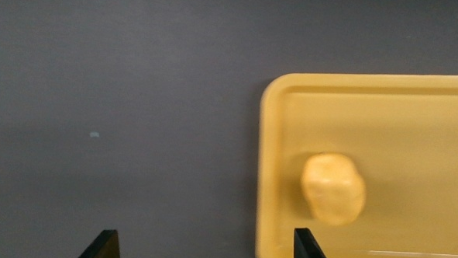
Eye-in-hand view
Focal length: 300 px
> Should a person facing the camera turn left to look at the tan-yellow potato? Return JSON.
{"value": "yes"}
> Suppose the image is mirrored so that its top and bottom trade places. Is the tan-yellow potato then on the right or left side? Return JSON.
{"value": "right"}
